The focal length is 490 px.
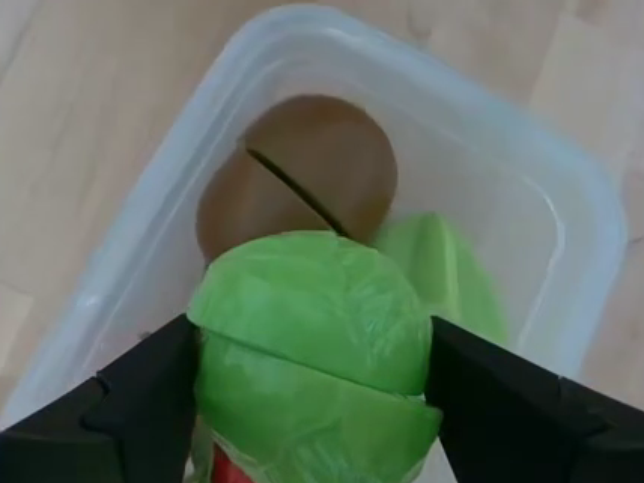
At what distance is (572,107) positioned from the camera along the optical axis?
0.205 meters

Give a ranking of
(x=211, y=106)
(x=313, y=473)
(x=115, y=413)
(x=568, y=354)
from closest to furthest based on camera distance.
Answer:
1. (x=115, y=413)
2. (x=313, y=473)
3. (x=211, y=106)
4. (x=568, y=354)

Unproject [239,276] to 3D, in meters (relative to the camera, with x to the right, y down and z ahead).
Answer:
(-0.016, 0.007, 0.092)

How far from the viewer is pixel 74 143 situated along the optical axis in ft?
0.558

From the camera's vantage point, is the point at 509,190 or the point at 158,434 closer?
the point at 158,434

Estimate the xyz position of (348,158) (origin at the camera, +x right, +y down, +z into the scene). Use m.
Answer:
(0.007, -0.023, 0.138)

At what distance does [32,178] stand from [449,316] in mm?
148

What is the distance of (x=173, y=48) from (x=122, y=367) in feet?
0.474

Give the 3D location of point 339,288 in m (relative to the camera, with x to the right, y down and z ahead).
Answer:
(0.003, 0.009, 0.090)

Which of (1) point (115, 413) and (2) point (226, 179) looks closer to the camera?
(1) point (115, 413)

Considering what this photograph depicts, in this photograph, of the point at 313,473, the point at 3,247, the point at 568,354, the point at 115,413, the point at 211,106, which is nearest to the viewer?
the point at 115,413

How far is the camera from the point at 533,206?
19.5 cm

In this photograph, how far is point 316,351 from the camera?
8.5 centimetres

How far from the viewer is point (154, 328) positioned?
0.164 metres

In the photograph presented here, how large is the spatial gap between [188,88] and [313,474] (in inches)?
5.76

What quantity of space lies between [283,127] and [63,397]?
0.093m

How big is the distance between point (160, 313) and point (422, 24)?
151mm

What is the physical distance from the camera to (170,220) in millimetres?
170

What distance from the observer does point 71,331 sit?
0.159m

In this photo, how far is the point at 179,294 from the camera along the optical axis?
167 mm

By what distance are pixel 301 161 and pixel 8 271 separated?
4.38 inches

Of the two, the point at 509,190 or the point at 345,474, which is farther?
the point at 509,190

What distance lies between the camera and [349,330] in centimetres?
8.7
